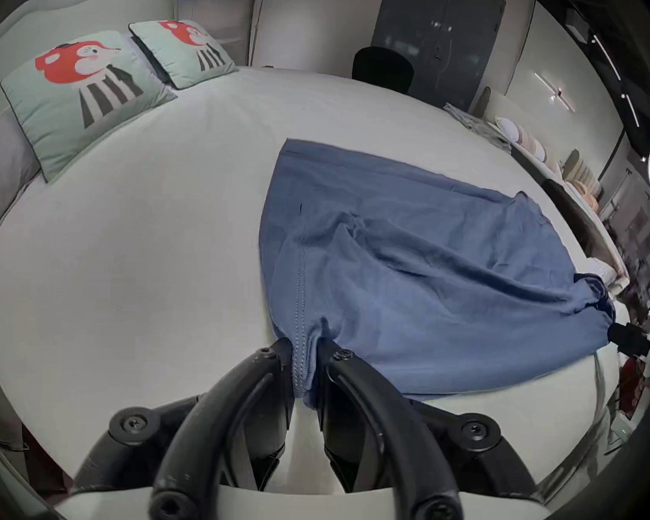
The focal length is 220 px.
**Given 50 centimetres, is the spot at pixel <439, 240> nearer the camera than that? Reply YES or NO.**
YES

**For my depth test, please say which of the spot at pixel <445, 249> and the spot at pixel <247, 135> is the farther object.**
spot at pixel <247, 135>

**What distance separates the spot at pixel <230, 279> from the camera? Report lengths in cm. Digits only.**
16.2

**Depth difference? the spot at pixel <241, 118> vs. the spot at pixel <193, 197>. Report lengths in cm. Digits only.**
13.4

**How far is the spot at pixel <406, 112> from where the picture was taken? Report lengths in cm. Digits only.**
59.6

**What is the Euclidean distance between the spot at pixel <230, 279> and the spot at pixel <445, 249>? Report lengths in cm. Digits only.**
20.5

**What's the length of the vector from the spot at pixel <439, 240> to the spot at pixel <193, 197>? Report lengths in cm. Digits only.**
26.8

